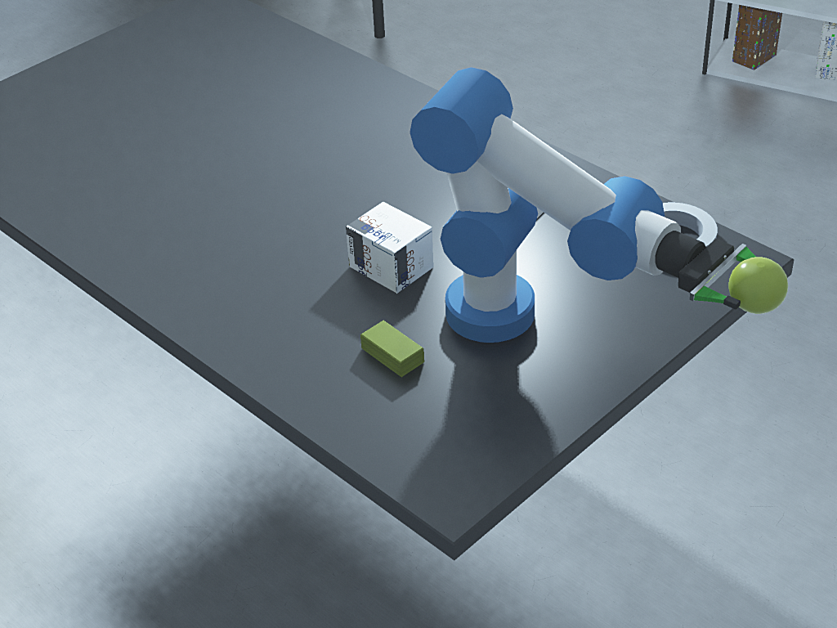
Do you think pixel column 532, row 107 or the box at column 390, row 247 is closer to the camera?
the box at column 390, row 247
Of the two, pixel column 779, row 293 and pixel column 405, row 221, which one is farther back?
pixel column 405, row 221
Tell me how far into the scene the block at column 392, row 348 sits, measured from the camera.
approximately 5.6 ft
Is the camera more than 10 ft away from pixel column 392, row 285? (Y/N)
N
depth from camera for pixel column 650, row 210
approximately 5.4 ft
